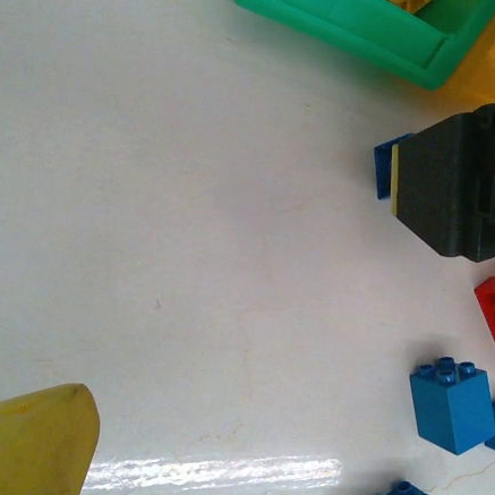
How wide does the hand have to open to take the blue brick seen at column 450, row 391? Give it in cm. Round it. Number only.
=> 4
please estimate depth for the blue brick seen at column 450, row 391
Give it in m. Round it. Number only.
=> 0.24
